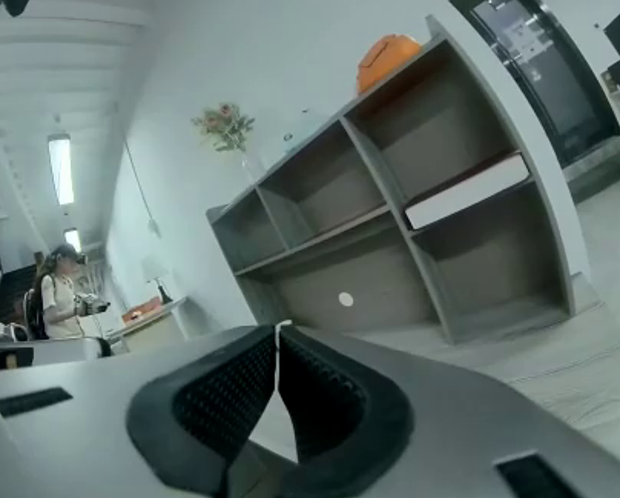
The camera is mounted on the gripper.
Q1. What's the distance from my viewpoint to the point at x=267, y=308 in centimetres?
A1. Roughly 90.6 centimeters

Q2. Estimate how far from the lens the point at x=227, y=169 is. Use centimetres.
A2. Roughly 88.0 centimeters

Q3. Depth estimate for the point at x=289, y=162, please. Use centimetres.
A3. Roughly 56.9 centimeters

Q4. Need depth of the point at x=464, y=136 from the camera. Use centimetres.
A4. Roughly 42.8 centimeters

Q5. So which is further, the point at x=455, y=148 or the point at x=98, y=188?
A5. The point at x=98, y=188

